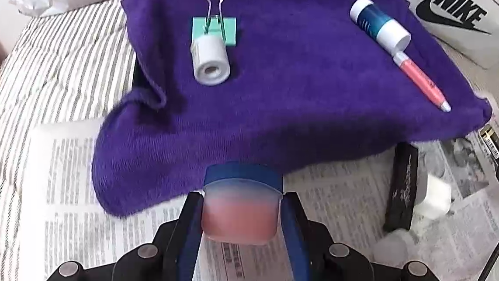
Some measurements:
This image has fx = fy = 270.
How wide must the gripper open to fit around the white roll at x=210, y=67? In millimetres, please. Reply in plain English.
The estimated width of the white roll at x=210, y=67 is 28 millimetres.
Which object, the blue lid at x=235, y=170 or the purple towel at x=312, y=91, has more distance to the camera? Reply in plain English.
Seen from the camera, of the blue lid at x=235, y=170 and the purple towel at x=312, y=91 the further one is the purple towel.
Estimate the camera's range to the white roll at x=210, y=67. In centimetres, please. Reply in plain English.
Along the camera's viewing axis, the white roll at x=210, y=67 is 21.2 centimetres out.
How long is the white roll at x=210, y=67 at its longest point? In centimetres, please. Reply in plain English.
At its longest, the white roll at x=210, y=67 measures roughly 4.2 centimetres.
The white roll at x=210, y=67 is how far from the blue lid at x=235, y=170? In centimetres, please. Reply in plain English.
The blue lid at x=235, y=170 and the white roll at x=210, y=67 are 12.1 centimetres apart.
